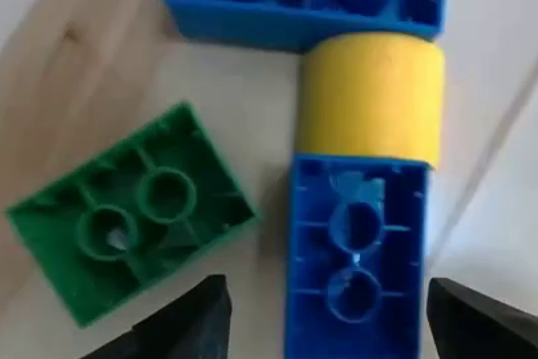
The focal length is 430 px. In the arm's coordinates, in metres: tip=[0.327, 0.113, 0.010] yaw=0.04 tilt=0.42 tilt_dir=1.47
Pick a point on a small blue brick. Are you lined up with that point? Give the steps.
Small blue brick: at (355, 278)
Spot straight below the gripper: (332, 293)
Error right in the picture ≈ 0.004 m
Error up in the picture ≈ 0.005 m
Picture right, in the arm's axes = (cos(yaw), sin(yaw)) = (cos(0.04), sin(0.04)) = (0.999, 0.040)
Picture up, in the arm's axes = (-sin(yaw), cos(yaw)) = (-0.040, 0.999)
Move = error right × picture right + error up × picture up = 0.004 × (0.999, 0.040) + 0.005 × (-0.040, 0.999) = (0.004, 0.005) m
Goal = tip + move = (0.327, 0.113) + (0.004, 0.005) = (0.331, 0.118) m
Distance to move = √(0.004² + 0.005²) = 0.006 m
Lined up (within 0.02 m)? 0.006 < 0.02, so yes
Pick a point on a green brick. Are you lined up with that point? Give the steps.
Green brick: at (133, 210)
Spot straight below the gripper: (332, 293)
Error right in the picture ≈ -0.049 m
Error up in the picture ≈ 0.020 m
Picture right, in the arm's axes = (cos(yaw), sin(yaw)) = (cos(0.04), sin(0.04)) = (0.999, 0.040)
Picture up, in the arm's axes = (-sin(yaw), cos(yaw)) = (-0.040, 0.999)
Move = error right × picture right + error up × picture up = -0.049 × (0.999, 0.040) + 0.020 × (-0.040, 0.999) = (-0.050, 0.018) m
Goal = tip + move = (0.327, 0.113) + (-0.050, 0.018) = (0.277, 0.131) m
Distance to move = √((-0.050)² + 0.018²) = 0.053 m
Lined up (within 0.02 m)? 0.053 ≥ 0.02, so no
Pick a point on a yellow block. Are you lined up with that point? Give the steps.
Yellow block: at (372, 100)
Spot straight below the gripper: (332, 293)
Error right in the picture ≈ 0.008 m
Error up in the picture ≈ 0.046 m
Picture right, in the arm's axes = (cos(yaw), sin(yaw)) = (cos(0.04), sin(0.04)) = (0.999, 0.040)
Picture up, in the arm's axes = (-sin(yaw), cos(yaw)) = (-0.040, 0.999)
Move = error right × picture right + error up × picture up = 0.008 × (0.999, 0.040) + 0.046 × (-0.040, 0.999) = (0.006, 0.046) m
Goal = tip + move = (0.327, 0.113) + (0.006, 0.046) = (0.333, 0.159) m
Distance to move = √(0.006² + 0.046²) = 0.046 m
Lined up (within 0.02 m)? 0.046 ≥ 0.02, so no
